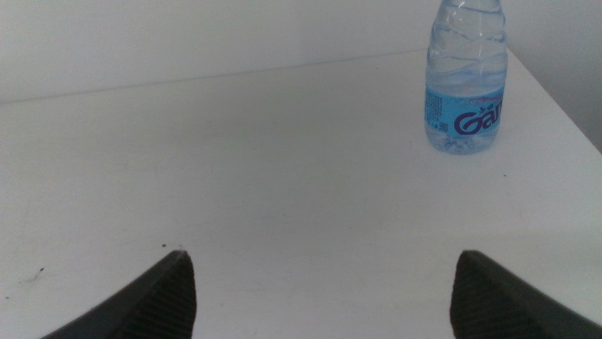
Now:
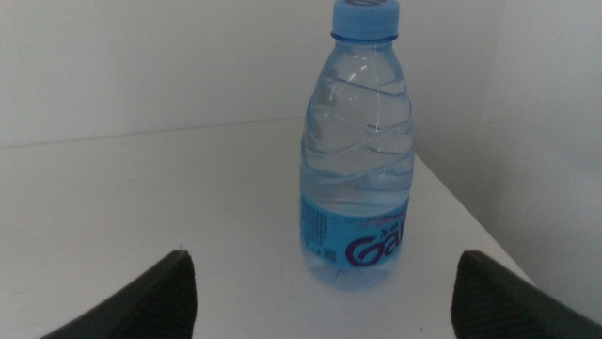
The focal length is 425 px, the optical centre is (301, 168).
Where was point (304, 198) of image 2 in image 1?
[427, 89]
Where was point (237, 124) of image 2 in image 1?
[381, 55]
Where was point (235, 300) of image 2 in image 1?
[379, 157]
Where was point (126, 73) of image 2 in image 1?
[303, 19]
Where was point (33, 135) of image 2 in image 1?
[242, 65]
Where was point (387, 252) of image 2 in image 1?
[484, 126]
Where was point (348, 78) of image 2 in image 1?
[459, 4]
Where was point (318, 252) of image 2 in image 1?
[435, 126]
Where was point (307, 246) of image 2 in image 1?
[428, 123]
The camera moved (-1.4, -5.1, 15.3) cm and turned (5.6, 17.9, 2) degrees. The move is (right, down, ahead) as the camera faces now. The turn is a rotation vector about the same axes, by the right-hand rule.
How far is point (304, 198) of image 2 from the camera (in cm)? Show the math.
Match in image 1: (427, 89)
Lens distortion: small
Without the rotation = (427, 89) rotated by (-5.6, -17.9, -2) degrees = (288, 132)
Parallax in y = 132 − 198 = -66 px
Pixels from centre = 132 − 168 = -36 px
Depth = (focal length × move down − pixels from centre × move ahead) ÷ parallax = (425 × (-5.1) − (-36) × 15.3) ÷ (-66) = (-2167.5 − (-550.8)) ÷ (-66) = -1616.7 ÷ (-66) = 24.5 cm
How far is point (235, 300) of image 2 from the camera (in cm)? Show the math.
Match in image 1: (379, 157)
Lens distortion: small
Without the rotation = (379, 157) rotated by (-5.6, -17.9, -2) degrees = (245, 198)
Parallax in y = 198 − 300 = -102 px
Pixels from centre = 198 − 168 = 30 px
Depth = (focal length × move down − pixels from centre × move ahead) ÷ parallax = (425 × (-5.1) − 30 × 15.3) ÷ (-102) = (-2167.5 − 459) ÷ (-102) = -2626.5 ÷ (-102) = 25.8 cm
